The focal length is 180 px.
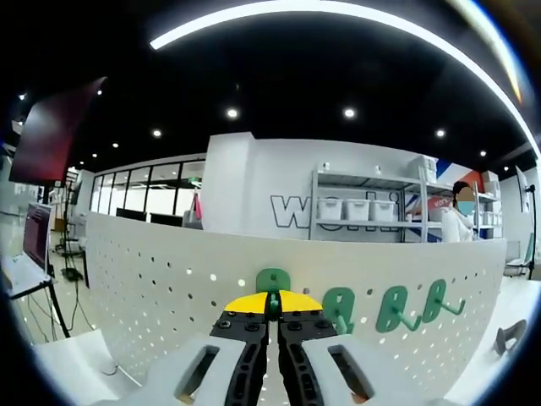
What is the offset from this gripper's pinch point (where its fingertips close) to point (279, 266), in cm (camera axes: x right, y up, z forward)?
(-0.7, 1.3, 0.0)

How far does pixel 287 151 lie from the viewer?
8.871 ft

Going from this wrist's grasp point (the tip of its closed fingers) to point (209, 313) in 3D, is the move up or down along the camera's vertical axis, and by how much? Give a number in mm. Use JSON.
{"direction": "down", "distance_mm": 38}

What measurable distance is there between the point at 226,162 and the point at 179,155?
1.917m

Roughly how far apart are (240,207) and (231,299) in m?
2.326

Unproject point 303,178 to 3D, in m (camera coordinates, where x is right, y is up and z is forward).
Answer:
(0.440, 0.451, 2.604)

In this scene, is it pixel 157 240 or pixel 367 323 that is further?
pixel 157 240

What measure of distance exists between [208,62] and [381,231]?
3.407 m

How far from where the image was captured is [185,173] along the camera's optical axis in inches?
137.49

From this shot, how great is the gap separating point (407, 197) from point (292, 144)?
6.765 feet

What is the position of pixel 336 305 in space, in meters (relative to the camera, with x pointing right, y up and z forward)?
(0.048, -0.074, 0.117)

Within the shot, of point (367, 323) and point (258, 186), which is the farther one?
point (258, 186)

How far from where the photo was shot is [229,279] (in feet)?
0.439

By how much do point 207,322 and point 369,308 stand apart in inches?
5.57

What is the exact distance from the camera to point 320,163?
259.7cm

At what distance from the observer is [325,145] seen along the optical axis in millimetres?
2632

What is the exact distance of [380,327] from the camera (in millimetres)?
106

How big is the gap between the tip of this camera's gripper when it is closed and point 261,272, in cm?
2.2

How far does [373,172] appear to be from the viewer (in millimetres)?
2460

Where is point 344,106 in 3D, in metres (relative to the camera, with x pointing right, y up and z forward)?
(1.075, 1.549, 2.233)

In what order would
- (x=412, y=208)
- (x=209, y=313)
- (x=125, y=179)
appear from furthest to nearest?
(x=125, y=179) → (x=412, y=208) → (x=209, y=313)

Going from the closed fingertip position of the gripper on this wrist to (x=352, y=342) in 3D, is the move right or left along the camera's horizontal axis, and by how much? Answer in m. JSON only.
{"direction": "right", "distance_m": 0.019}

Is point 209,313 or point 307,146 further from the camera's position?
point 307,146

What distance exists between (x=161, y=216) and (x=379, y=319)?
3.968 metres

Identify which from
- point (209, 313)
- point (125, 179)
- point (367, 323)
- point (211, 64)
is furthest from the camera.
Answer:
point (125, 179)

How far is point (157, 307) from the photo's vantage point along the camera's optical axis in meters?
0.145

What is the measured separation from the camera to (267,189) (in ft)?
8.752
